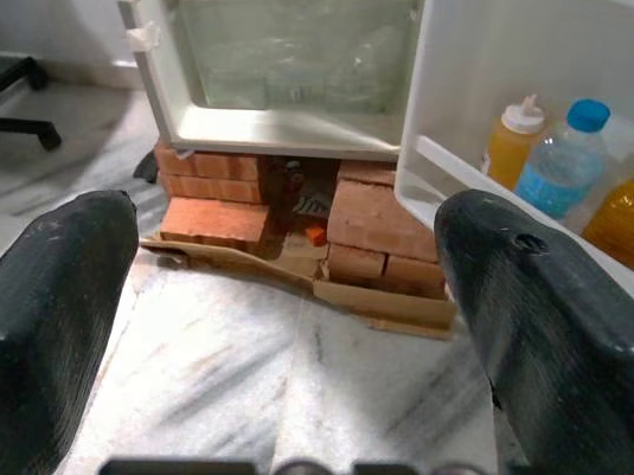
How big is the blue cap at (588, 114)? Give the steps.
True size ~ 2.7 cm
Edges: (588, 100), (588, 132)
Size in pixels = 132 - 100 = 32 px
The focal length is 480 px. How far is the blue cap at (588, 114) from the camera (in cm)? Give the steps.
Distance = focal length * true size / size in pixels = 480 * 2.7 / 32 = 40.5 cm
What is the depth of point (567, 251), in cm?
6.7
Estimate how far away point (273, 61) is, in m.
0.802
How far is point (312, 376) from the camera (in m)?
0.799
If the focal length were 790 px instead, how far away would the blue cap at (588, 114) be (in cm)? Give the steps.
Distance = focal length * true size / size in pixels = 790 * 2.7 / 32 = 66.7 cm
